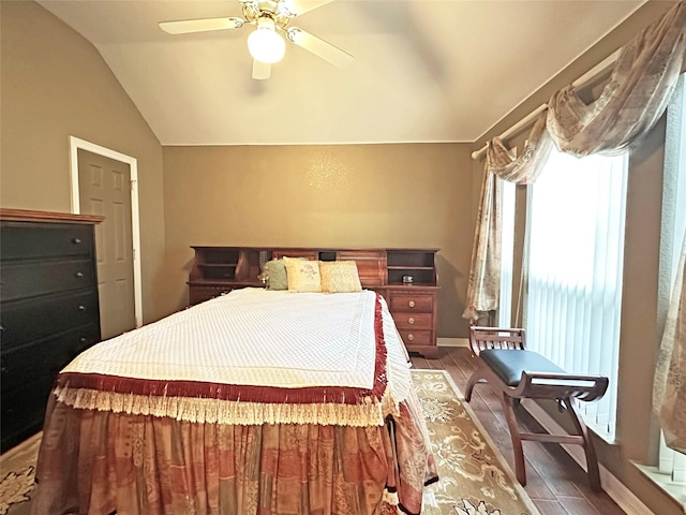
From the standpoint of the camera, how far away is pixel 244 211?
4195 millimetres

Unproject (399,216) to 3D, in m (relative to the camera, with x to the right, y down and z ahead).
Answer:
(0.65, -0.48, 4.05)

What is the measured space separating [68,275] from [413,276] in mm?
3172

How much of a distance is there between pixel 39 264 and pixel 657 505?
130 inches

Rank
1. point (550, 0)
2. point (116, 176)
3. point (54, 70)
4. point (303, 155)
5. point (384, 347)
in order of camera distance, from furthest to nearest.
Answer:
point (303, 155) → point (116, 176) → point (54, 70) → point (550, 0) → point (384, 347)

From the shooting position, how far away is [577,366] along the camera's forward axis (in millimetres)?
2146

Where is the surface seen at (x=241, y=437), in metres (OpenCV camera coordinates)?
(-0.38, 0.67, 1.30)

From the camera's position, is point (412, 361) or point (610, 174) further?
point (412, 361)

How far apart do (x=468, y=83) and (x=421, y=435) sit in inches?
114

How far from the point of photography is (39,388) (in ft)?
6.84

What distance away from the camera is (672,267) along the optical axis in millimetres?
1491

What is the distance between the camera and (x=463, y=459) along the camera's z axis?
75.7 inches

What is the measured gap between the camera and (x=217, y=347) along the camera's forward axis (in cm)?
157

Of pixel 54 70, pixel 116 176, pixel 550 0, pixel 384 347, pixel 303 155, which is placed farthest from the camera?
pixel 303 155

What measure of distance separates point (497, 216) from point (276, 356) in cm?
256

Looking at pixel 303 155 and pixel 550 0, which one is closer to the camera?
pixel 550 0

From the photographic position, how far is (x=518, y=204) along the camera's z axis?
288 cm

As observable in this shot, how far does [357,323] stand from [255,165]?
282 centimetres

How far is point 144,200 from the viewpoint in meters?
3.90

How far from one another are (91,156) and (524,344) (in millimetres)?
3915

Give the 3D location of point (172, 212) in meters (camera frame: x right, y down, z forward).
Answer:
(-2.08, -0.54, 4.24)

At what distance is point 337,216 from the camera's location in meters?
4.11

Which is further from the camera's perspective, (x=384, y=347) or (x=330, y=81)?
(x=330, y=81)
